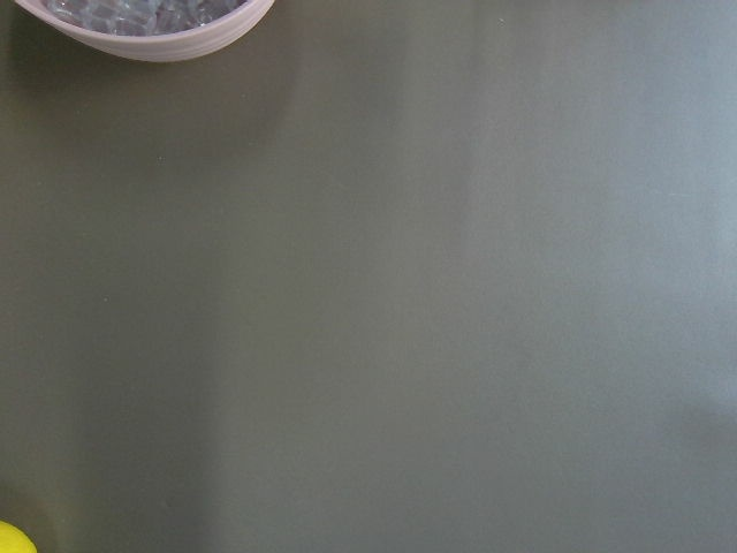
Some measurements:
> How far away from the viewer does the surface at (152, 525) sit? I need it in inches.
Its depth is about 14.4 in.
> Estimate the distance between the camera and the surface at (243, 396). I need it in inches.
That's 15.0 in.
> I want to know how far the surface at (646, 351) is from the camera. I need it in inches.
It's roughly 16.5 in from the lens.
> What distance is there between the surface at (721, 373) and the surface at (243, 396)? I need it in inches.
Close to 14.8 in.
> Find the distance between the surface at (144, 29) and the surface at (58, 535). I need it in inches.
Around 13.4 in.
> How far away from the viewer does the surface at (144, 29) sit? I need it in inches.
13.4 in from the camera.
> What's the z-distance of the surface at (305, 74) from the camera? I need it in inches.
Around 15.7 in.
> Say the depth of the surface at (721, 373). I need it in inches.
Roughly 16.8 in.
